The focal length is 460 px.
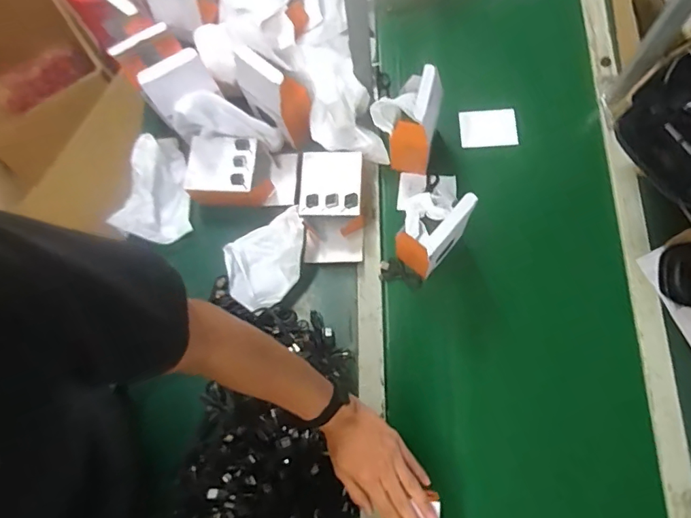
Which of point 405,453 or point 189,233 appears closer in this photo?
point 405,453

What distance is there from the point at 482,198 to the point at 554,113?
244mm

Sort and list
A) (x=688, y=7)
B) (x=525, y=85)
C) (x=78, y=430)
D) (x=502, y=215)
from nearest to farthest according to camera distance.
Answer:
(x=78, y=430), (x=688, y=7), (x=502, y=215), (x=525, y=85)

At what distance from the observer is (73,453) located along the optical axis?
484mm

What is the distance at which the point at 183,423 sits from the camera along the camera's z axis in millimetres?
702

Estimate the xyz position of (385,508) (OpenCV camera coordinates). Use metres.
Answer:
(0.050, 0.308, 0.570)

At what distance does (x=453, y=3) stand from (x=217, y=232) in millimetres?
631

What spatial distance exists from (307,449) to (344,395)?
0.122m

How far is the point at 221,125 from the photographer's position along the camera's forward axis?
0.750 metres

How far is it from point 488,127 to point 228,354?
0.608 meters

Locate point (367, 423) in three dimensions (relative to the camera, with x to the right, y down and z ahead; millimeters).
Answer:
(29, 213, 600)

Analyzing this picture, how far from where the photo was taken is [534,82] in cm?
86.8

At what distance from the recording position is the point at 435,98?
0.674 metres

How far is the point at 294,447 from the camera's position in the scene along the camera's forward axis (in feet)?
2.173

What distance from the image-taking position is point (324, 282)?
0.761 metres

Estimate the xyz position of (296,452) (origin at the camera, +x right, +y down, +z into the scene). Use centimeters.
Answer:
(-6.8, 27.3, 66.2)

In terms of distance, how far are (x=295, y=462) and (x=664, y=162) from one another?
26.00 inches

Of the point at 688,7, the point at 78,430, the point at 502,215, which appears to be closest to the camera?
the point at 78,430

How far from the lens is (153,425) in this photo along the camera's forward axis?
69.2 cm

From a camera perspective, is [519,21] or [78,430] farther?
[519,21]

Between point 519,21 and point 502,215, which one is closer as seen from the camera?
point 502,215

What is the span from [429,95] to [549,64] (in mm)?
367

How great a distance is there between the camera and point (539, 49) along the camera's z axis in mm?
863
